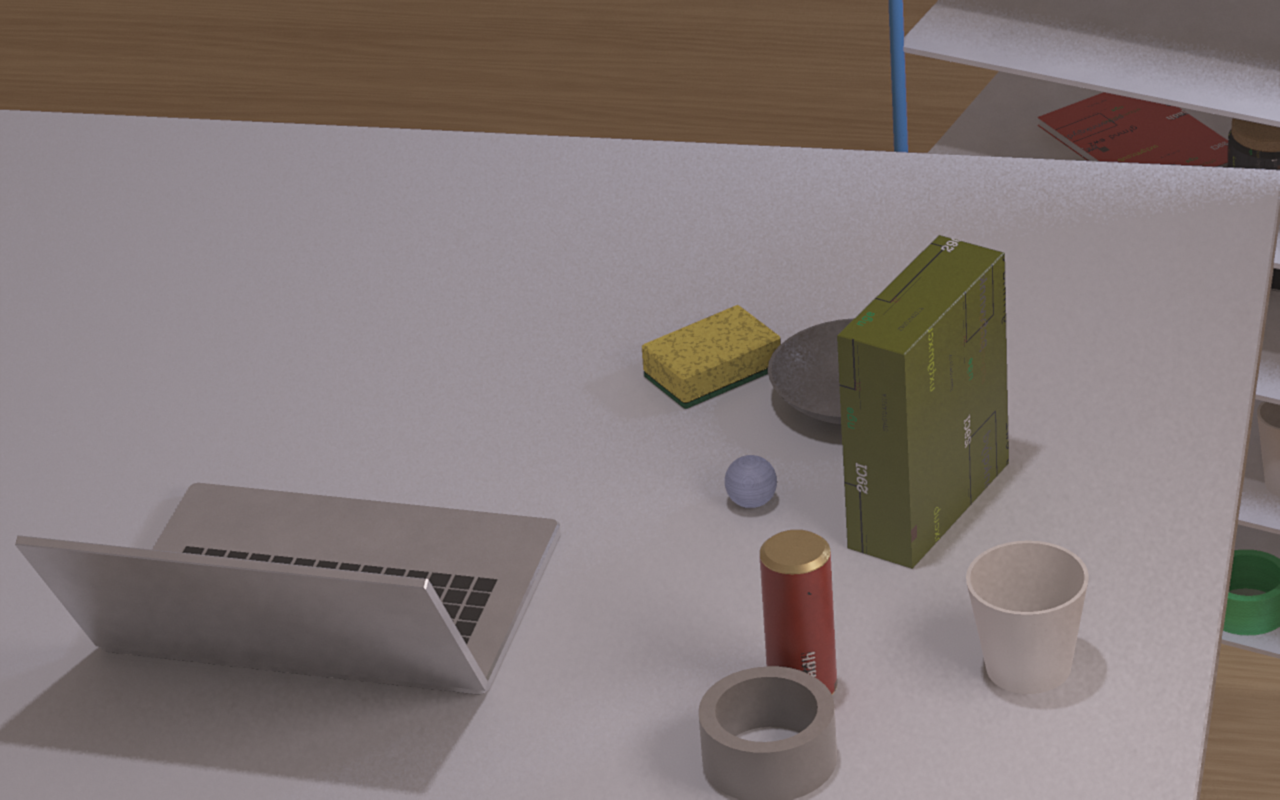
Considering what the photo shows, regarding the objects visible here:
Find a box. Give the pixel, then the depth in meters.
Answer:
(924, 400), 3.089 meters

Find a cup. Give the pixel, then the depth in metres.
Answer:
(1027, 612), 2.958 metres

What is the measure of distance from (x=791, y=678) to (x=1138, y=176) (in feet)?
2.728

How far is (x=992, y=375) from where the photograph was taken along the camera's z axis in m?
3.187

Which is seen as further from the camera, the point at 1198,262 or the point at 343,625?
the point at 1198,262

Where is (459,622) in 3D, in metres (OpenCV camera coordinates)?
(-0.141, 0.174, 3.116)

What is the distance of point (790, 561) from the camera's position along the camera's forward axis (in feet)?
9.679

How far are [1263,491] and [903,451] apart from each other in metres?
1.333

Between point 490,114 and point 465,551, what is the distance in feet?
7.637

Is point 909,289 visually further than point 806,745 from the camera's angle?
Yes

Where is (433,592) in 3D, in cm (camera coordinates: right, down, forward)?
(-15.0, 14.0, 289.9)

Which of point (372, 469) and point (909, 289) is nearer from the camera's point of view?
point (909, 289)

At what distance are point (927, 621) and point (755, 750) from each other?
0.818ft

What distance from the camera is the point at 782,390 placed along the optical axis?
10.932ft

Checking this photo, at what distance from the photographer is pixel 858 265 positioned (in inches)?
138.72

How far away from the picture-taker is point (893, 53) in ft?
13.695

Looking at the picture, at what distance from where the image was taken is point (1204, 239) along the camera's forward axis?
3.520 meters

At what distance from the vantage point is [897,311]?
3.086 m

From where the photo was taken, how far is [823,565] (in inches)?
116.25
